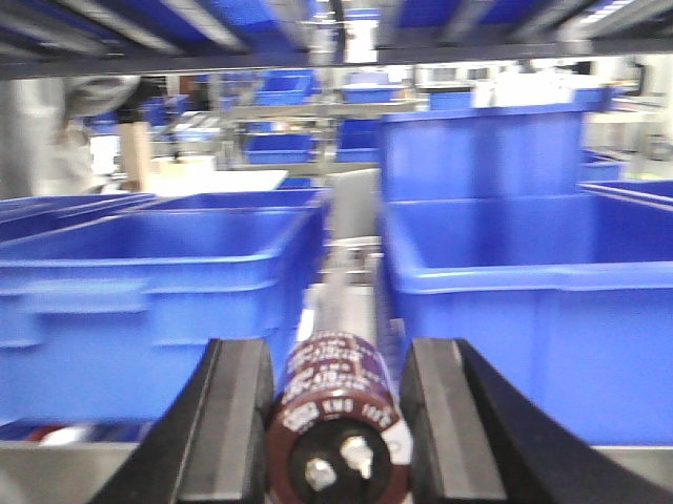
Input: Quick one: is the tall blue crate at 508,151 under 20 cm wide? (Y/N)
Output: Y
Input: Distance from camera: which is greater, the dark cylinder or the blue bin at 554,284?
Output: In terms of distance to the camera, between the dark cylinder and the blue bin at 554,284 the larger belongs to the blue bin.
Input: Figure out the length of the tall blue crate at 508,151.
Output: In real life, the tall blue crate at 508,151 is about 29.6 cm long.
